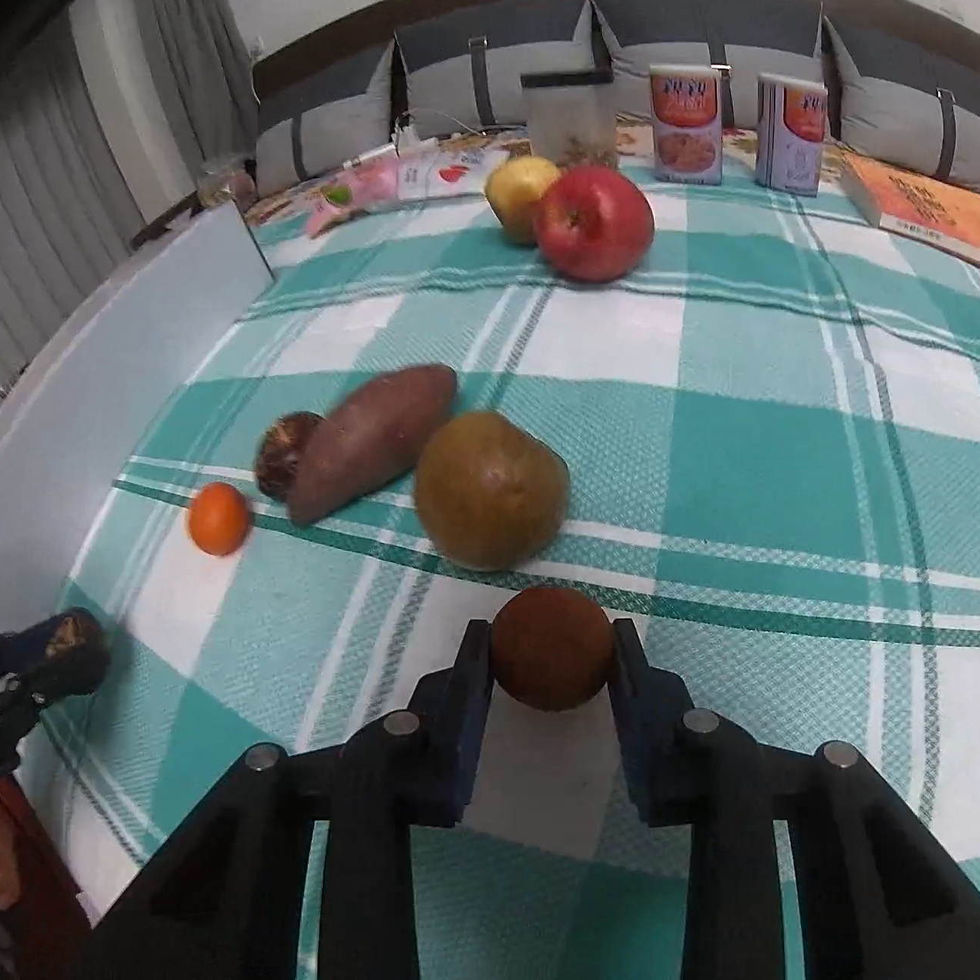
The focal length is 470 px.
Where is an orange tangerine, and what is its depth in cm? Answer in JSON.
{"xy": [217, 517], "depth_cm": 16.4}
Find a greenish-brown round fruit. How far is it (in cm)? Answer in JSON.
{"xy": [492, 502], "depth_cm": 12.7}
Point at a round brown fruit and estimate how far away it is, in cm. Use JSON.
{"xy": [552, 649], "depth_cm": 10.9}
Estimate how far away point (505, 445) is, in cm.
12.9
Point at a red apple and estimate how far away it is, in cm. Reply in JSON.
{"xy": [594, 224], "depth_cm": 20.9}
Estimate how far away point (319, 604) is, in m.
0.16
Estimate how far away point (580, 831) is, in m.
0.11
